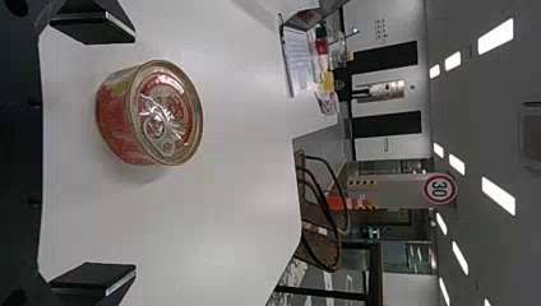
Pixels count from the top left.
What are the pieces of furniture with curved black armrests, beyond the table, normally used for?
Sitting on
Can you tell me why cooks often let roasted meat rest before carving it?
Resting helps the meat keep its juices when it is cut.
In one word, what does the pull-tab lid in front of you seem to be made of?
Metal
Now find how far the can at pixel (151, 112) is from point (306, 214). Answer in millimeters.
1770
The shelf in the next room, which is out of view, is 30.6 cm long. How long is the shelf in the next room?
30.6 cm
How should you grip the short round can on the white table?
Firmly around its sides, without pulling the tab
